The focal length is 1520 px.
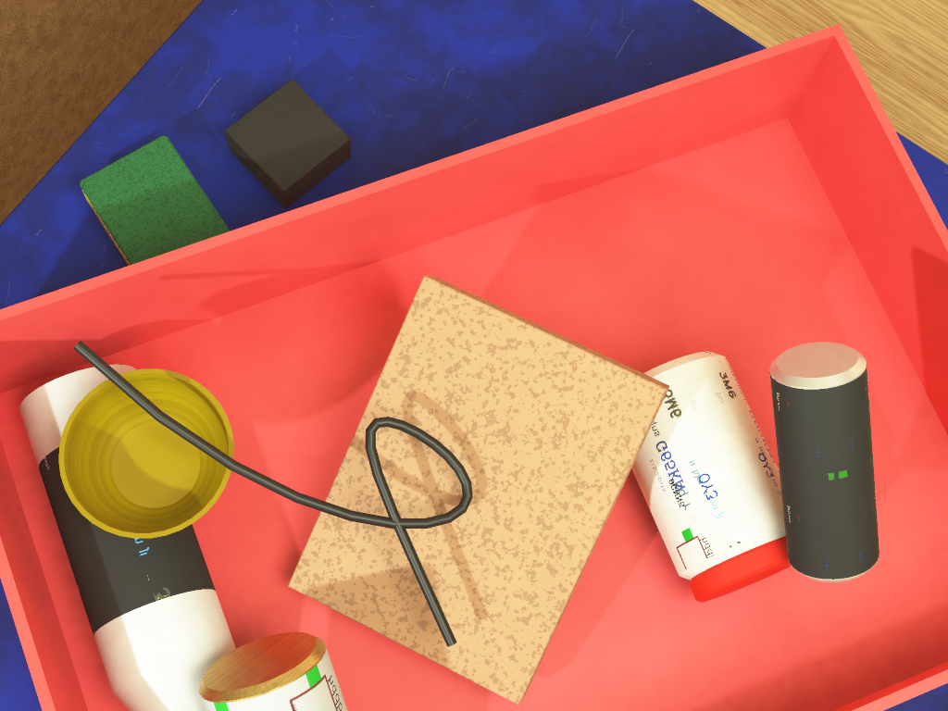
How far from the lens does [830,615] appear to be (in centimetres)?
98.3

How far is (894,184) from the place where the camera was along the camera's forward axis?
0.973m

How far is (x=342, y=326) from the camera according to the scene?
3.352ft

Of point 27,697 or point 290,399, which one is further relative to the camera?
point 290,399

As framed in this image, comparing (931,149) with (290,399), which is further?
(931,149)

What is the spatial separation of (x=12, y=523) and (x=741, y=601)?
18.04 inches

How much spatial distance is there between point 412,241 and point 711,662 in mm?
340

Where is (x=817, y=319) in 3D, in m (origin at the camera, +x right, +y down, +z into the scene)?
(0.236, -0.025, 1.045)

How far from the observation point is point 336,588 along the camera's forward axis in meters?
0.936

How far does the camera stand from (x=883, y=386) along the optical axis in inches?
40.68

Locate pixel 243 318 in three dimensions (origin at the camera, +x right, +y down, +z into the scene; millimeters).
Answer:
(-154, -25, 1019)

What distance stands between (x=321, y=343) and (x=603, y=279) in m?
0.198

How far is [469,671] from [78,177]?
0.433 metres

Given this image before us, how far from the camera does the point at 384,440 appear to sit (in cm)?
92.5

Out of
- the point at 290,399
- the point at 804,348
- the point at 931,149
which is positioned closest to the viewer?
the point at 804,348

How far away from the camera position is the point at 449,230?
1.037 meters

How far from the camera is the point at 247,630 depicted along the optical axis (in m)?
0.956
